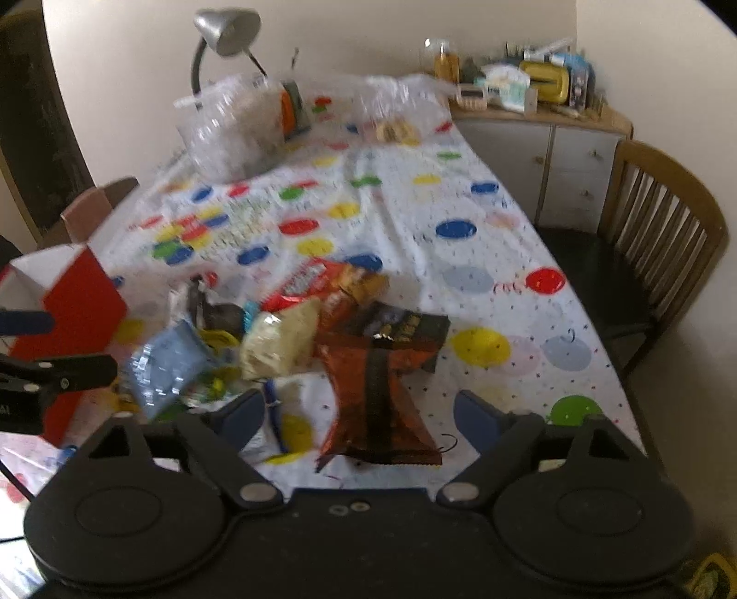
checking depth order, the surface at (631, 372) or the surface at (280, 91) nearer the camera? the surface at (280, 91)
Length of the straight line joining the surface at (155, 297) and the surface at (362, 171)? roughly 371 mm
Which one is closer up, the surface at (557, 358) or the surface at (78, 248)? the surface at (557, 358)
The surface at (270, 467) is how far from the camera? roughly 221 mm
How long would a straight line from the surface at (631, 372) to the surface at (270, 467) be? roughly 1030 mm
